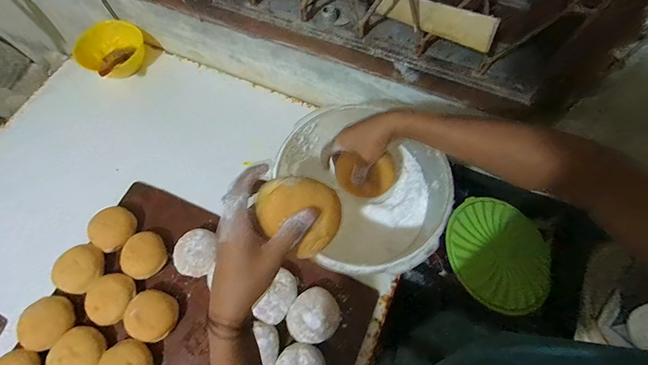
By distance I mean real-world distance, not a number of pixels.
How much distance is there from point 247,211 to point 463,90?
0.448m

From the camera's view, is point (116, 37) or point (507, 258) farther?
point (116, 37)

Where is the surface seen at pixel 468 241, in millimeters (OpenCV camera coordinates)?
(312, 127, 681)

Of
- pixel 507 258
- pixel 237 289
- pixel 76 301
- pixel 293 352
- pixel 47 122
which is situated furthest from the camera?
pixel 47 122

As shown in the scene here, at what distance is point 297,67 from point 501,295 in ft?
2.101

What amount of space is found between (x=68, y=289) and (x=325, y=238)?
56.2 cm

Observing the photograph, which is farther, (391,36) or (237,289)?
(391,36)

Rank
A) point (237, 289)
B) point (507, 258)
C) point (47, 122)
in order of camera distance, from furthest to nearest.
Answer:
1. point (47, 122)
2. point (507, 258)
3. point (237, 289)

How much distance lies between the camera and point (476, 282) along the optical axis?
0.648 meters

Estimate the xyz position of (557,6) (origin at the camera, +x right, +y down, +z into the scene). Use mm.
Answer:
(328, -247, 443)

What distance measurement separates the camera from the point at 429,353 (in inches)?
19.39

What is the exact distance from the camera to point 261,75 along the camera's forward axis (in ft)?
2.489

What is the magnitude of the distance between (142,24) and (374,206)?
0.738m

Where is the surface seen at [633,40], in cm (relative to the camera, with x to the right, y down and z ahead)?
(36.4, -16.7, 37.0)

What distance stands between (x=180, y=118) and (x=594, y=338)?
1.073 metres

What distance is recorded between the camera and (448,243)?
674 millimetres

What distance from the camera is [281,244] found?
28.8cm

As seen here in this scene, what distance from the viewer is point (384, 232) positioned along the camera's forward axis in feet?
1.728

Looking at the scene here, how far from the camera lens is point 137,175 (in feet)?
2.634

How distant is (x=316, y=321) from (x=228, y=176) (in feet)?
1.731

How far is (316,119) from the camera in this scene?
486 mm

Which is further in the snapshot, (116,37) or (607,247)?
(116,37)

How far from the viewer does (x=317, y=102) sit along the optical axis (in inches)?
29.89
